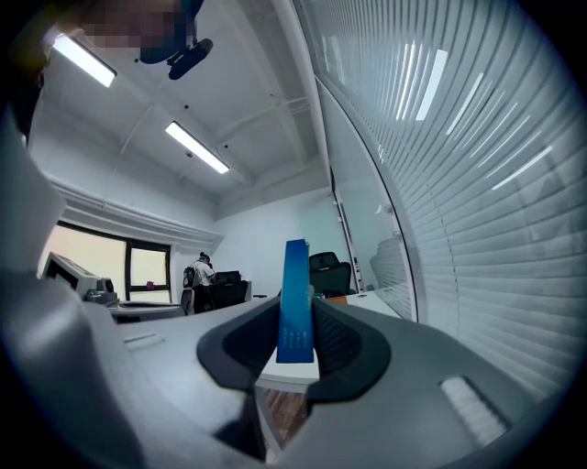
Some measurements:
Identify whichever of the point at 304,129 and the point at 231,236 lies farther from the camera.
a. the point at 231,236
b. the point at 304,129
a.
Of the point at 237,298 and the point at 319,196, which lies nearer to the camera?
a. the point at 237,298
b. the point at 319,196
a.
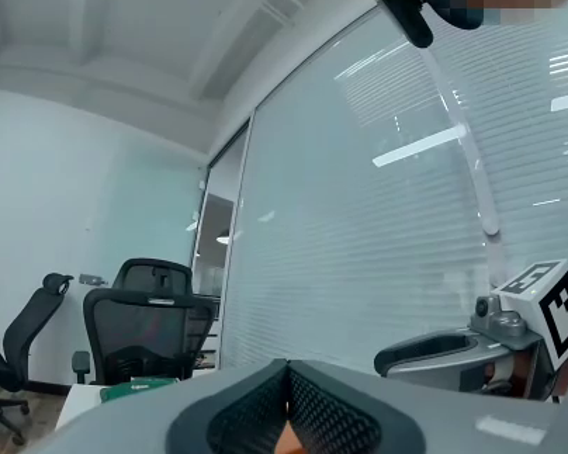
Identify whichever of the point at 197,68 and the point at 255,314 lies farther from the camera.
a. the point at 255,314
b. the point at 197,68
b.
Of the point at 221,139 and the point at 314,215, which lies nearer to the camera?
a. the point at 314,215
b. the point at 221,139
a.
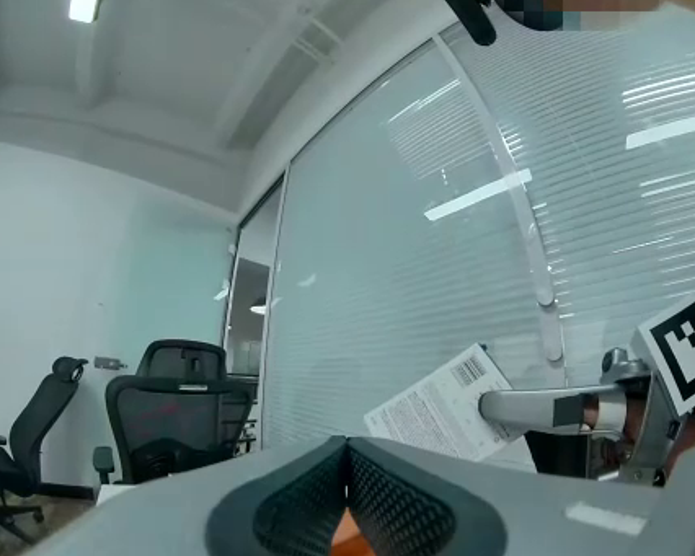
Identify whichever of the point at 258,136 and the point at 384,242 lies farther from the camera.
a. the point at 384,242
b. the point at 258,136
b.
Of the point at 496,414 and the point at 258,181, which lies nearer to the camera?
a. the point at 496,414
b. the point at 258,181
a.
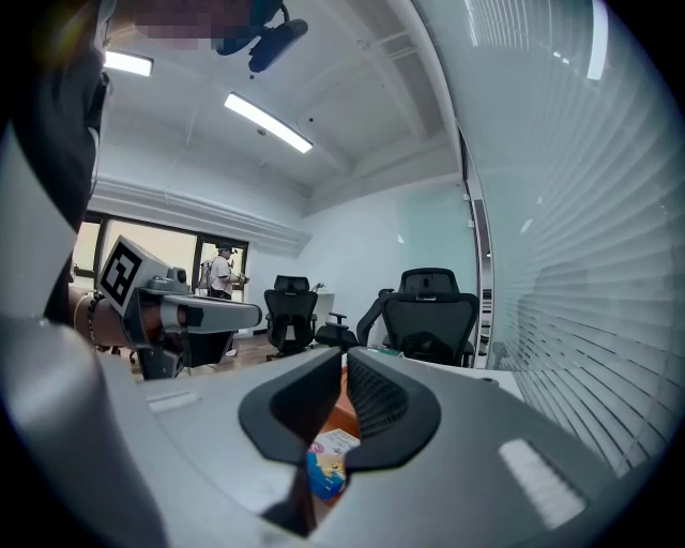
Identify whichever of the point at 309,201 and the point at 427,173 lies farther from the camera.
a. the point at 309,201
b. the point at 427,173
a.
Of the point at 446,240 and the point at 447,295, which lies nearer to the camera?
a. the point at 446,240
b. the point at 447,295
b.
